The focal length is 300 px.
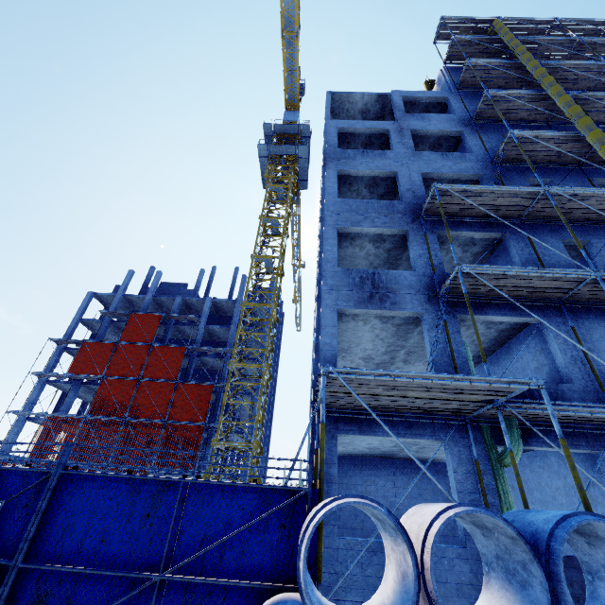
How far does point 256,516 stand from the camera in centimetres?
446

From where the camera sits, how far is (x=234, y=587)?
13.3 feet

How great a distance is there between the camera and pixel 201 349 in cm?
3422

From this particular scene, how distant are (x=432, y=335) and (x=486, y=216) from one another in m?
6.64

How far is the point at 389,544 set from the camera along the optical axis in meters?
3.72

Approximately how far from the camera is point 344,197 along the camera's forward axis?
54.3 feet

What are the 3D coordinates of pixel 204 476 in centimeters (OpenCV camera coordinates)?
(-550, 981, 1702)

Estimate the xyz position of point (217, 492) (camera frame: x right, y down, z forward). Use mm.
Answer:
(-1295, 2915, 4629)

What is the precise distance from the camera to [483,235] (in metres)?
12.4

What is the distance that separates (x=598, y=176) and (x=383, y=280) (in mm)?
12704

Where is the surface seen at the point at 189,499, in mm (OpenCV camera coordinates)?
(-1711, 2985, 4582)

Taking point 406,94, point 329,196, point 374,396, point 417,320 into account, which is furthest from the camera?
point 406,94

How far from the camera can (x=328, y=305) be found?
10.4 meters

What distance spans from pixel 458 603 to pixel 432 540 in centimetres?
531

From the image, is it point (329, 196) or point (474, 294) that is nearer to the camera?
point (474, 294)

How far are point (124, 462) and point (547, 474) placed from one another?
102 feet

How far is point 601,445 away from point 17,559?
12369mm

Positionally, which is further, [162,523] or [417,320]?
[417,320]

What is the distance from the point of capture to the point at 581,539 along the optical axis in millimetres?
3777

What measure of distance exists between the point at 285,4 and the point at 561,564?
4658 cm

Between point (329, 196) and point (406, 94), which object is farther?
point (406, 94)

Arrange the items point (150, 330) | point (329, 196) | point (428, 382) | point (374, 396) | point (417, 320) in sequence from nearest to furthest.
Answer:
point (428, 382)
point (374, 396)
point (417, 320)
point (329, 196)
point (150, 330)

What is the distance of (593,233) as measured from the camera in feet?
40.1
